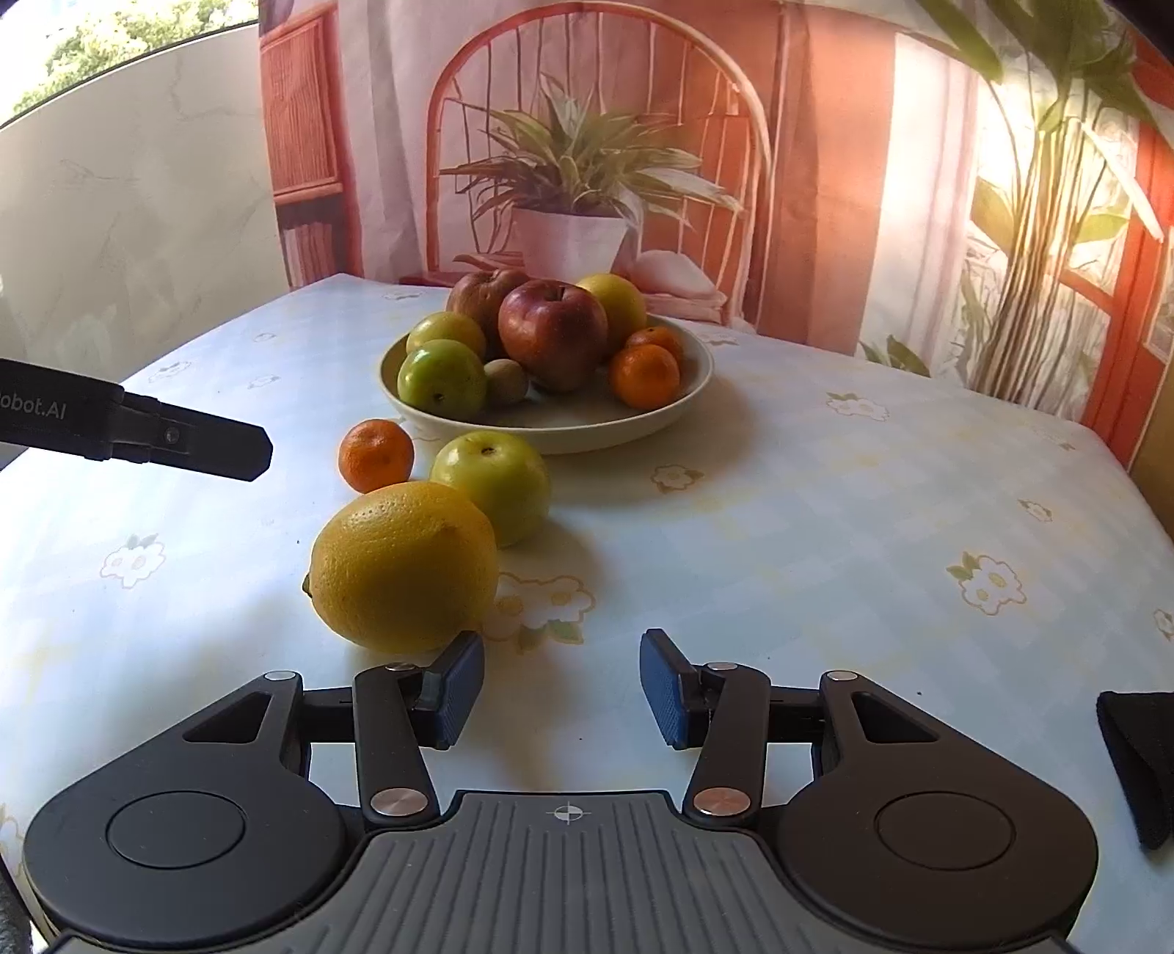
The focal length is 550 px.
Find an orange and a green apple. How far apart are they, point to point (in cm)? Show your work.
Orange: at (376, 455), depth: about 23.1 cm
Green apple: at (495, 468), depth: about 19.7 cm
Offset across the image: about 5.8 cm
Depth offset = 23.1 - 19.7 = 3.4 cm
Straight-line distance = sqrt(offset across the image^2 + depth offset^2) = sqrt(5.8^2 + 3.4^2) = 6.7 cm
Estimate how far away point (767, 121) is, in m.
0.385
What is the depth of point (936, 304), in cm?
41.9
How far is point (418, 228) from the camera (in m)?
0.626
